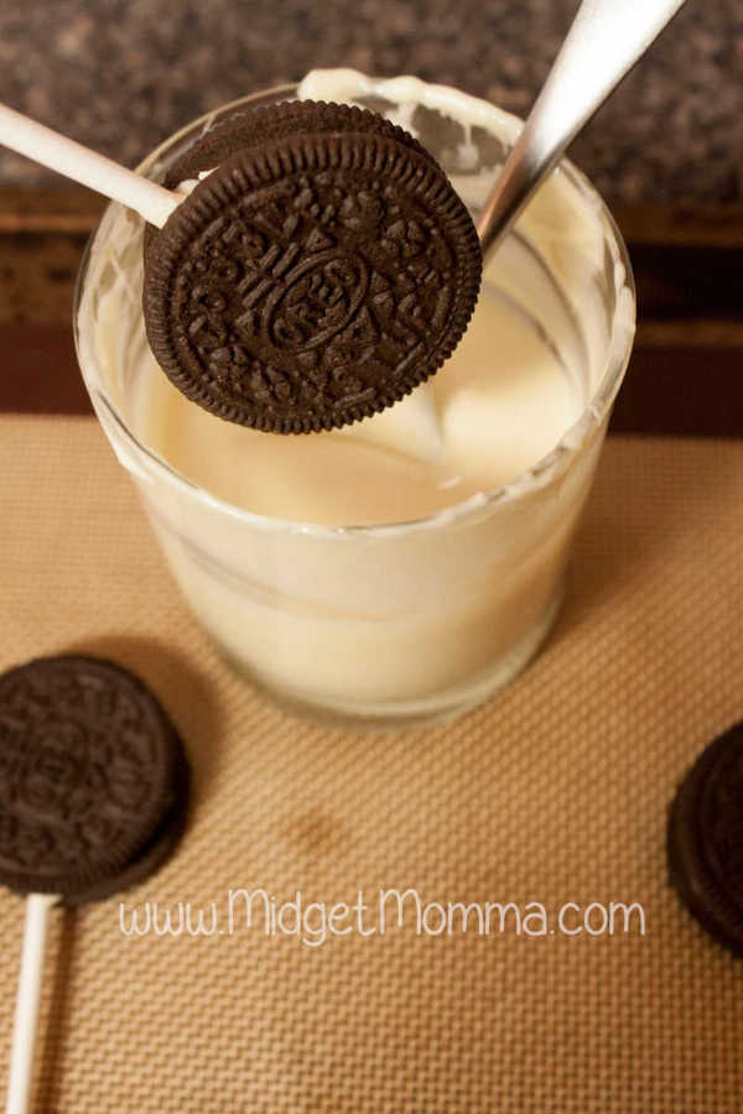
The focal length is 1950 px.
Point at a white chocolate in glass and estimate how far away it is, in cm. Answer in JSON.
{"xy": [386, 467], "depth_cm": 30.2}
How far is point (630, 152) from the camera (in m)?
0.400
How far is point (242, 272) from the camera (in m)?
0.265
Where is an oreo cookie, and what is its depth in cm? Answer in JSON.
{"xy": [308, 270], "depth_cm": 26.4}
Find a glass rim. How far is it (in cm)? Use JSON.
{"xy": [440, 515], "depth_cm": 26.9}
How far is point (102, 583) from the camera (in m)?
0.348
